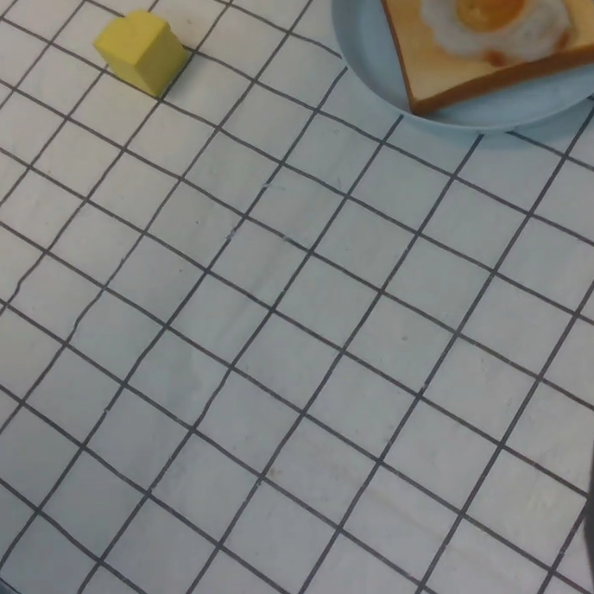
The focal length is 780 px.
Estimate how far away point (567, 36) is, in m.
0.440
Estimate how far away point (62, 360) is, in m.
0.453
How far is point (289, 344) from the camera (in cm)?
43.3
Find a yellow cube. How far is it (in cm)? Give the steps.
Position in the image: (137, 44)
Endpoints: (119, 77), (166, 22)
Size in pixels = √((166 − 119)² + (77 − 22)²) = 72 px
Physical size ≈ 4.7 cm
Depth = focal length × physical size / size in pixels = 780 × 4.7 / 72 = 50.9 cm
